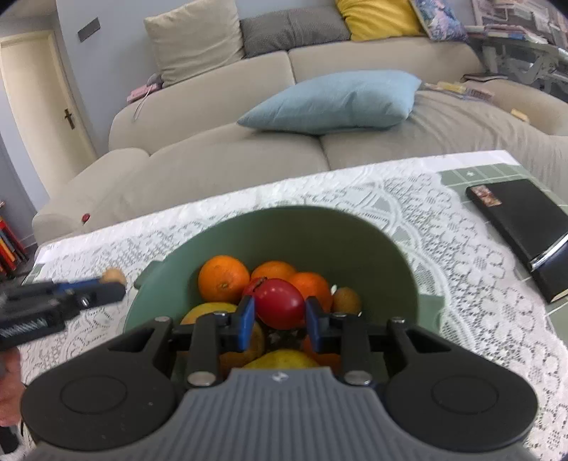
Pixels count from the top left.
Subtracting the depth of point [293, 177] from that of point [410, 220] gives -0.207 m.
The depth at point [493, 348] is 0.152 m.
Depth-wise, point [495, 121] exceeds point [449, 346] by 0.437 m.
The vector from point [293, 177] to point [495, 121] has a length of 0.607 m.
